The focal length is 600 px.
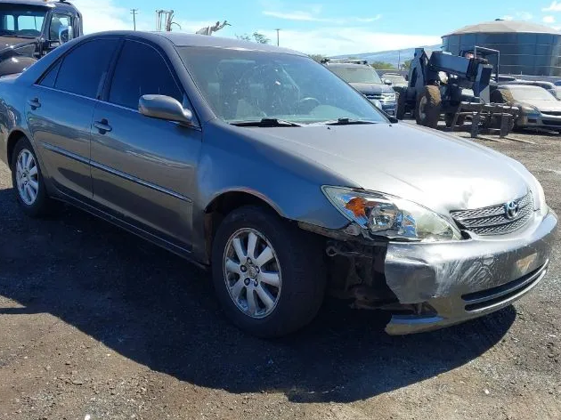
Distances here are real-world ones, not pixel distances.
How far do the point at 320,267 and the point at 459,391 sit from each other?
937 millimetres

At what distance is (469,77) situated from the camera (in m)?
16.3

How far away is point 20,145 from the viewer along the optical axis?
5663mm

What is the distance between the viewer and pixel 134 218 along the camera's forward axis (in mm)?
4223

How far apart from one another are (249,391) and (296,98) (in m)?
2.19

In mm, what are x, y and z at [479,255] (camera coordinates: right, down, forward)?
(1022, 235, 3059)

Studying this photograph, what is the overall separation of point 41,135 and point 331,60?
59.4 ft

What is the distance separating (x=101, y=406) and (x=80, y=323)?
0.92 meters

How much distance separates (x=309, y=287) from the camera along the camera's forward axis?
3.15 meters

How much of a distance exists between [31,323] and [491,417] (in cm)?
259

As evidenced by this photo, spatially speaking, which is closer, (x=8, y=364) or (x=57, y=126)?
(x=8, y=364)

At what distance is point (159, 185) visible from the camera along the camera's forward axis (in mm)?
3910

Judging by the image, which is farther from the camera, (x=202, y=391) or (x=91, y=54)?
(x=91, y=54)

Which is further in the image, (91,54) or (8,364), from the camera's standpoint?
(91,54)

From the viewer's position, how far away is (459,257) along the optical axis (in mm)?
2991

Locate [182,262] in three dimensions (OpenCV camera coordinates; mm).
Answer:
(-765, 404, 4683)

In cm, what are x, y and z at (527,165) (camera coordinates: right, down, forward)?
(449, -80, 1077)

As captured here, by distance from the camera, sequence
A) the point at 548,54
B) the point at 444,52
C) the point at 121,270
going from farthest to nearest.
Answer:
the point at 548,54 > the point at 444,52 > the point at 121,270

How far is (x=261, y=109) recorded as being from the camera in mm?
4028

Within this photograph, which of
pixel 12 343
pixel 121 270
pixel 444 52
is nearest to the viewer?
pixel 12 343

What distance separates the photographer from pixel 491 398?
2969 millimetres

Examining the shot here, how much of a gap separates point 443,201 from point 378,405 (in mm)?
1087

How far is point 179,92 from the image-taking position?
396cm
